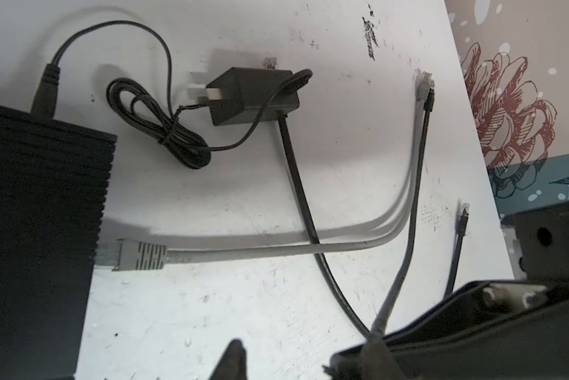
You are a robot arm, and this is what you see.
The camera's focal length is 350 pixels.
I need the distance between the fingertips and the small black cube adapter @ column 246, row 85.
14.7 cm
